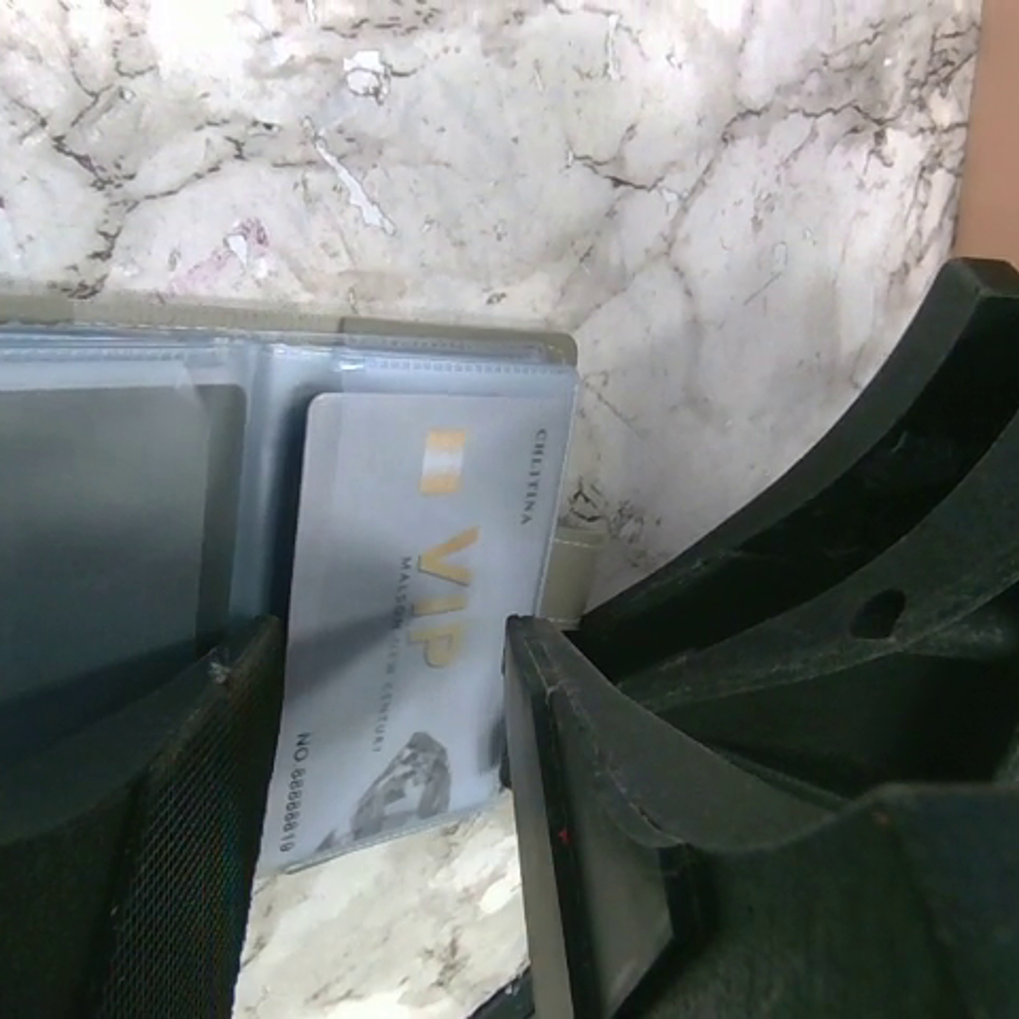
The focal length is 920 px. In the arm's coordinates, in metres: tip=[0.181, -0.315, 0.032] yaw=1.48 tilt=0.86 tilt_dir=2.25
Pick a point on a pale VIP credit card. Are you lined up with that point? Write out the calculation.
Pale VIP credit card: pixel (434, 468)
Where the gripper would land, going straight down: (362, 618)
Gap right in the image ≈ 0.014 m
Gap up in the image ≈ 0.024 m
Image right, in the arm's axes = (cos(yaw), sin(yaw)) = (cos(1.48), sin(1.48)) = (0.091, 0.996)
Image up, in the arm's axes = (-sin(yaw), cos(yaw)) = (-0.996, 0.091)
Move = gap right × image right + gap up × image up = 0.014 × (0.091, 0.996) + 0.024 × (-0.996, 0.091) = (-0.023, 0.016) m
Goal = tip + move = (0.181, -0.315) + (-0.023, 0.016) = (0.158, -0.299) m
Distance to move = √((-0.023)² + 0.016²) = 0.028 m
Lined up (within 0.02 m)? 0.028 ≥ 0.02, so no
